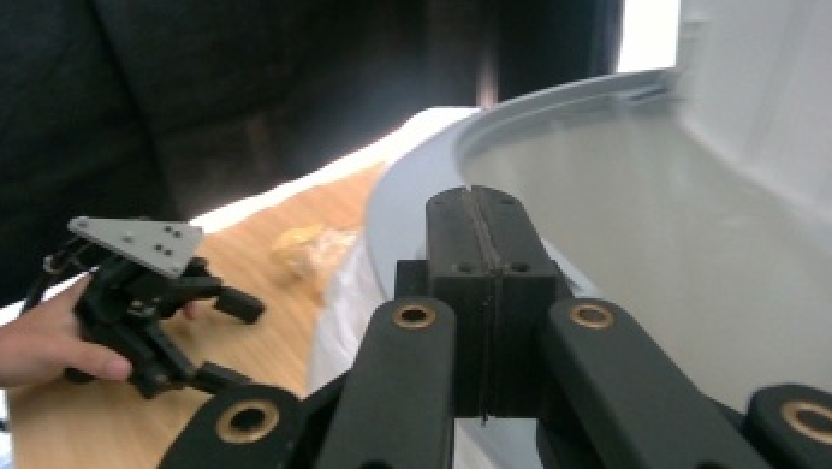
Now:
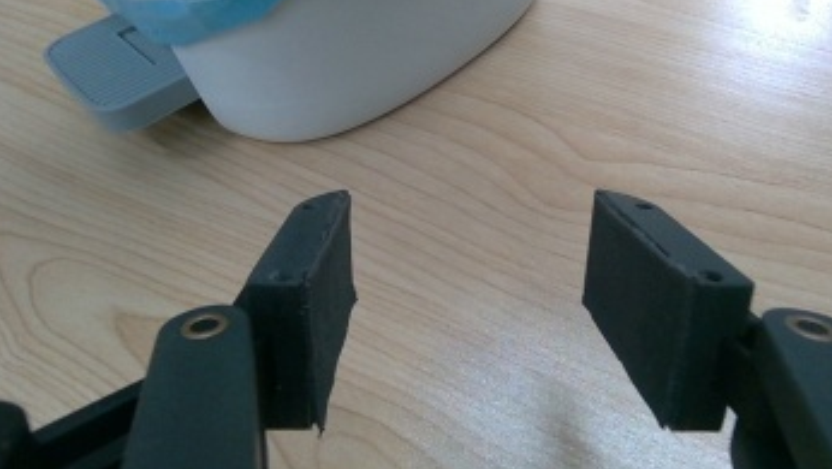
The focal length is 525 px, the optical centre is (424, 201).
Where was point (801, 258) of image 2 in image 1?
out of view
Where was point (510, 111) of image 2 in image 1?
out of view
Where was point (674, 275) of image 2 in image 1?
on the gripper
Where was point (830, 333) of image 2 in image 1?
on the gripper
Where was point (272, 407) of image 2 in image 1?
on the gripper
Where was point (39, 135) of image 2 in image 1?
out of view
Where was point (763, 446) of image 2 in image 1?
on the gripper
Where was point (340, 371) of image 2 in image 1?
out of view
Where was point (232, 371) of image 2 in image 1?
on the gripper
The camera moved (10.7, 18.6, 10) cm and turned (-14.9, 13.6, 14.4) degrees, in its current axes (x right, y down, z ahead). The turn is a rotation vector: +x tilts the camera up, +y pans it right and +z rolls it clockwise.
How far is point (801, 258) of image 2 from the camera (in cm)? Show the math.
In image 1: out of view, so can't triangulate
Estimated depth ≈ 14.9 cm
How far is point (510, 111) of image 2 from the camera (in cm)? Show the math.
In image 1: out of view, so can't triangulate
Estimated depth ≈ 19.8 cm
